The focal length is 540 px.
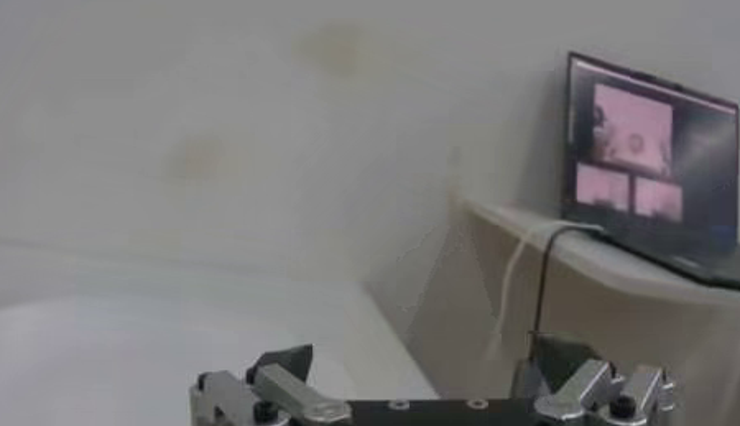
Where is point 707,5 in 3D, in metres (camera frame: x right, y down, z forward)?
(0.565, -0.347, 0.876)

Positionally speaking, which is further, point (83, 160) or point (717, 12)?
point (717, 12)

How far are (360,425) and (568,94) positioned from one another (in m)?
0.749

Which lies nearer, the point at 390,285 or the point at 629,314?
the point at 390,285

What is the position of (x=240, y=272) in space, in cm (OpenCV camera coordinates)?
(-17.8, 8.2, 75.8)

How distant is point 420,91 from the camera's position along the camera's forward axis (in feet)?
2.564

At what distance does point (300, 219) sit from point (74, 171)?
0.286 meters

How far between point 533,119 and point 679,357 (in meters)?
0.550

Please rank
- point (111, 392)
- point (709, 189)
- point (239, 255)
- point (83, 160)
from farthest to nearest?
point (709, 189) > point (239, 255) > point (83, 160) > point (111, 392)

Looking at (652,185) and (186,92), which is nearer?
(186,92)

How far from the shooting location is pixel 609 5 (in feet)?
2.731

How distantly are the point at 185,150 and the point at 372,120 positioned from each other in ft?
0.833

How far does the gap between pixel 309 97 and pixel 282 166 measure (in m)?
0.101

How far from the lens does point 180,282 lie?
67.6 cm

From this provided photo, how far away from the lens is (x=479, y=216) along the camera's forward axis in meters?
0.843

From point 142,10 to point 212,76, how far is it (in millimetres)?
108

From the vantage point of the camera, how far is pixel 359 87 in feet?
2.486

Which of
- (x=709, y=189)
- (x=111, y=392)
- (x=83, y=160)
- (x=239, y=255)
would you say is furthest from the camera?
(x=709, y=189)

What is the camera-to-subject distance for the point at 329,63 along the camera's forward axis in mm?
740

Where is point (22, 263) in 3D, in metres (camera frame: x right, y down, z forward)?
(-0.393, 0.058, 0.629)

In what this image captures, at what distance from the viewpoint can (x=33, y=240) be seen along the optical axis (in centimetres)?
68.9

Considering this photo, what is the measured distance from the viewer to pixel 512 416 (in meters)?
0.156

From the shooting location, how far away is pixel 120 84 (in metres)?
0.680
